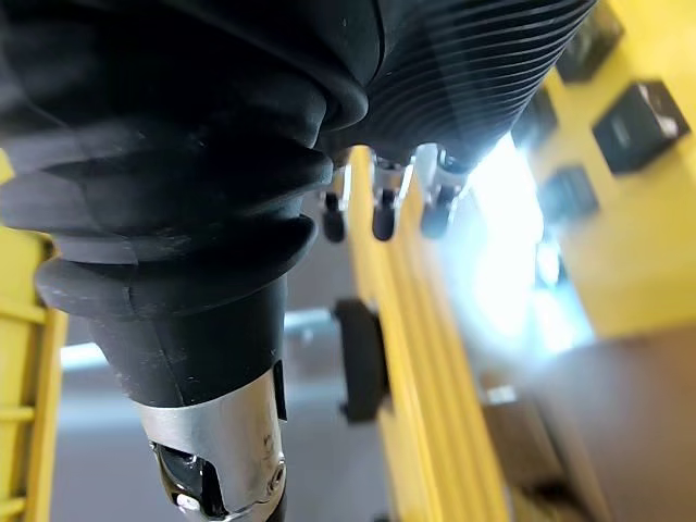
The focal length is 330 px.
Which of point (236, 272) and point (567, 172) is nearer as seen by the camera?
point (236, 272)

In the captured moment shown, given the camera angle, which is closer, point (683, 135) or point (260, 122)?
point (260, 122)

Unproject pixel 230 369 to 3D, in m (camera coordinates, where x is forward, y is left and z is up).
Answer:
(0.064, 0.021, -0.018)

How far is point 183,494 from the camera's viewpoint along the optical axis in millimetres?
71

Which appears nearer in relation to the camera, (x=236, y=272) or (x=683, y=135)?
(x=236, y=272)

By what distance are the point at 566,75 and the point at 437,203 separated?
0.687m

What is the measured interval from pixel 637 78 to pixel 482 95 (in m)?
0.592

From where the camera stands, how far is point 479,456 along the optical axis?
0.863 ft

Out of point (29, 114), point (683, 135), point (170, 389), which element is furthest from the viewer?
point (683, 135)

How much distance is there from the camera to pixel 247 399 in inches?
2.69

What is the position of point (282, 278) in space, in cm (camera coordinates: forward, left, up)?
(7.0, 1.2, -0.1)

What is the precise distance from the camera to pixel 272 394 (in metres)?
0.076

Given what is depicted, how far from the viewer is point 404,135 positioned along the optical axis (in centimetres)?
9.8

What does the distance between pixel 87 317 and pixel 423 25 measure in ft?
0.257

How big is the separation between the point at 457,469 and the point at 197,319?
267mm

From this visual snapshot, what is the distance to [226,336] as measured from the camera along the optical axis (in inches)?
2.45

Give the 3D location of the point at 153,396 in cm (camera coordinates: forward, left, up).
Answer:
(6.3, 3.5, -2.3)

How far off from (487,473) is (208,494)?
10.36 inches

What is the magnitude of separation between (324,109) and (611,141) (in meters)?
0.646

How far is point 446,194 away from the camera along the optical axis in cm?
14.8

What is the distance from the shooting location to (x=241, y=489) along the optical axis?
0.072 metres

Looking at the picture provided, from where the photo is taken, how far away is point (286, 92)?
52mm

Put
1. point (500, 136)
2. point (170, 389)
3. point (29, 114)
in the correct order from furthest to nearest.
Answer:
point (500, 136)
point (170, 389)
point (29, 114)
